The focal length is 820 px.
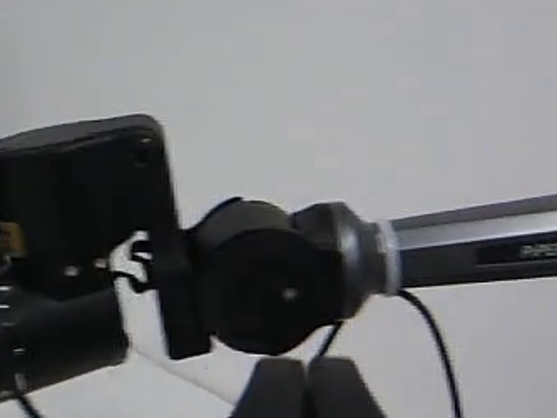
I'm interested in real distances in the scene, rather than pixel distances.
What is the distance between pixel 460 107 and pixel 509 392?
0.813 ft

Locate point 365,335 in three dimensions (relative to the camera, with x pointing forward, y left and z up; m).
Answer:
(0.758, -0.080, -0.116)

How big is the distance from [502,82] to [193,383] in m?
0.45

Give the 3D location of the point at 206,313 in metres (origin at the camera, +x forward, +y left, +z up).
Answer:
(0.327, 0.028, -0.041)

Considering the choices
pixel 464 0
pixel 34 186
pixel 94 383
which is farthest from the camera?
pixel 94 383

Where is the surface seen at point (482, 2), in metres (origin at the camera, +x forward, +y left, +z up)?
(0.651, -0.162, 0.164)

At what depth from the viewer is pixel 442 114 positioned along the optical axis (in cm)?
68.4

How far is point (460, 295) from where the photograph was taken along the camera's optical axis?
0.71 meters

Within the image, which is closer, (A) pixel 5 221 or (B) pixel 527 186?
(A) pixel 5 221

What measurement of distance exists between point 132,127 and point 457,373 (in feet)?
1.62

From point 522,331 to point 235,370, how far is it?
0.30 m

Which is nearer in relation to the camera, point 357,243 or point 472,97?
point 357,243

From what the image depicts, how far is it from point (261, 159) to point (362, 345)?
0.638 feet

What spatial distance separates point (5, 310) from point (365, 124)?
44.5cm

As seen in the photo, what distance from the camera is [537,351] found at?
69.6 cm

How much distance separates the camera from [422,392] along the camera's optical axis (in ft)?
2.45

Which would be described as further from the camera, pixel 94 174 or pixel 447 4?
pixel 447 4

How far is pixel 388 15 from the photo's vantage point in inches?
26.93

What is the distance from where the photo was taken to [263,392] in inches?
4.06

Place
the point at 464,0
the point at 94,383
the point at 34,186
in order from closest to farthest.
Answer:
the point at 34,186 < the point at 464,0 < the point at 94,383

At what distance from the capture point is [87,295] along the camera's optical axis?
0.33 meters

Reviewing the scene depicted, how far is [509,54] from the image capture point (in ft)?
2.14

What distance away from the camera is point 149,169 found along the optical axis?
12.61 inches
